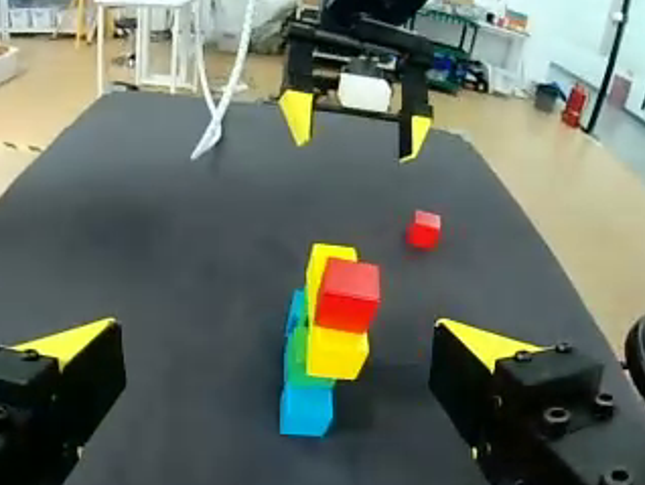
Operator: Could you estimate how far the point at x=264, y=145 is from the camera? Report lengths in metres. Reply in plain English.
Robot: Its depth is about 0.600 m.
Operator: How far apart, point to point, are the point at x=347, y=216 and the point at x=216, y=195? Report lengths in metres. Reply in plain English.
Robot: roughly 0.153 m
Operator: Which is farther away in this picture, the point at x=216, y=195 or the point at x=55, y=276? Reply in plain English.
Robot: The point at x=216, y=195 sits farther back.
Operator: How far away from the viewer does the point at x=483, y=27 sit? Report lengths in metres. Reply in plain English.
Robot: Depth: 3.882 m.
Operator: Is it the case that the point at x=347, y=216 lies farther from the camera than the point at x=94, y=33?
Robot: no
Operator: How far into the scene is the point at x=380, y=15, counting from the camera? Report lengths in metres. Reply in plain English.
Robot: It's 0.315 m away.
